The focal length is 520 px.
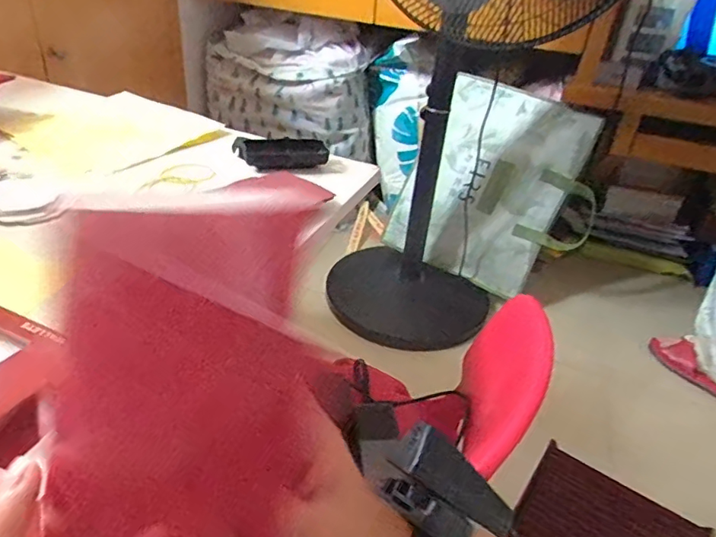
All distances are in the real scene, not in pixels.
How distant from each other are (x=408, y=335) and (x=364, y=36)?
0.812m

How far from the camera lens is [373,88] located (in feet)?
4.978

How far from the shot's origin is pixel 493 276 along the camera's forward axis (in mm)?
1348

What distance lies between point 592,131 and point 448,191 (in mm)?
360

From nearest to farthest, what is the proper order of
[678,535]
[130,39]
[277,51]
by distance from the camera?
[678,535] → [130,39] → [277,51]

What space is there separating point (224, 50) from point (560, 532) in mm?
1433

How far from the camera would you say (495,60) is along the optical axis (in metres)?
1.261

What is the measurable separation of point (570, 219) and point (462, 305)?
491mm

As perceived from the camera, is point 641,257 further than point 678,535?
Yes

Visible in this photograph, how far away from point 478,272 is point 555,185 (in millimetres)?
291

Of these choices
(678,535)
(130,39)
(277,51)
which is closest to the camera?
(678,535)

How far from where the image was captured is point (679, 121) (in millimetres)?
1175

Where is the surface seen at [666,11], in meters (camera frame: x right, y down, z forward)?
(0.711, -0.593, 1.200)

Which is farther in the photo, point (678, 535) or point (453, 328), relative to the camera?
point (453, 328)

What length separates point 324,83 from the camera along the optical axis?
4.578 ft

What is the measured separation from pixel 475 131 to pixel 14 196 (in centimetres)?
106.6

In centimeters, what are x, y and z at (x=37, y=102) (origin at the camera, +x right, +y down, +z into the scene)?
(-47.3, -24.6, 77.0)

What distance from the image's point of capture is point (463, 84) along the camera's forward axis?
1.384 metres

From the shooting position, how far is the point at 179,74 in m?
1.468

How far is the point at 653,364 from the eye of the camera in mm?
1238

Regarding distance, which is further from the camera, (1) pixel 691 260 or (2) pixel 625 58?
(1) pixel 691 260

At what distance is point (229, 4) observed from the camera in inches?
56.45

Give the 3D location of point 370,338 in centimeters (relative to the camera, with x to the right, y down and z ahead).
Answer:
(3.1, 17.0, 126.1)
